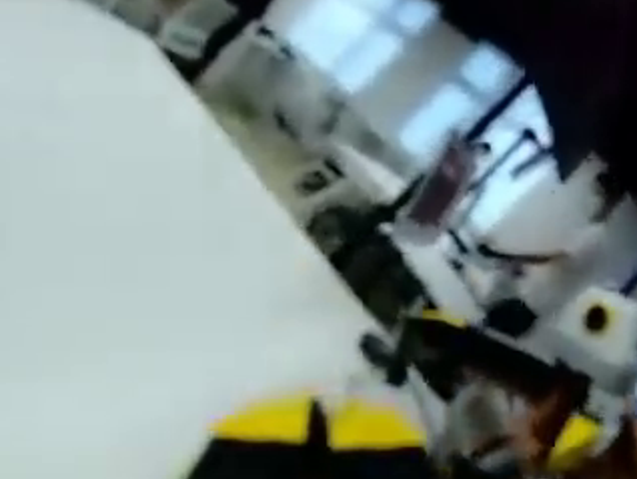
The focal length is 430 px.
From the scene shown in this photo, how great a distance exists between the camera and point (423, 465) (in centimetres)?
7.4

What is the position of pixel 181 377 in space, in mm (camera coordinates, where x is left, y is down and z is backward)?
(114, 118, -327)

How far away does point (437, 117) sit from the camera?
414.9cm

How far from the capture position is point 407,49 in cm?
424.2

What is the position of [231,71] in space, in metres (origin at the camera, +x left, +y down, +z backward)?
(0.911, -1.730, -4.047)

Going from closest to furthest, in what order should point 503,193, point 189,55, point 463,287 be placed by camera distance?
point 463,287 → point 189,55 → point 503,193

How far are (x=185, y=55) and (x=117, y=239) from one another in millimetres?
2826

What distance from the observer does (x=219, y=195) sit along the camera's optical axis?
0.641 m

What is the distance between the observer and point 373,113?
172.41 inches

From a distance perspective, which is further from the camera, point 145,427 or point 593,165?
point 593,165

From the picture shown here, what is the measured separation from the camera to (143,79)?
0.748 m

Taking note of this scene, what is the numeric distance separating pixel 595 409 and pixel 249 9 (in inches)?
137.26

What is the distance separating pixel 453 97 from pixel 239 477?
454.3cm

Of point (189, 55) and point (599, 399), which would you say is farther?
point (189, 55)

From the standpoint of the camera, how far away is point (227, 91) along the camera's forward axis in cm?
416.1

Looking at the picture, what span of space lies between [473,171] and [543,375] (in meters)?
0.732

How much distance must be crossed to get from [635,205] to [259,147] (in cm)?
384.6

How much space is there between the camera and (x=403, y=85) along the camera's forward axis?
426.3 cm

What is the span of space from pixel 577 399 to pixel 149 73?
0.917 meters

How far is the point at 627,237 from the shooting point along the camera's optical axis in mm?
3454

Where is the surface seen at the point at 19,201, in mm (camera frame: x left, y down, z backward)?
(269, -27, -307)

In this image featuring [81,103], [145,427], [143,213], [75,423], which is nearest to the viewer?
[75,423]

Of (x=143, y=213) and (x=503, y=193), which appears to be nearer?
(x=143, y=213)
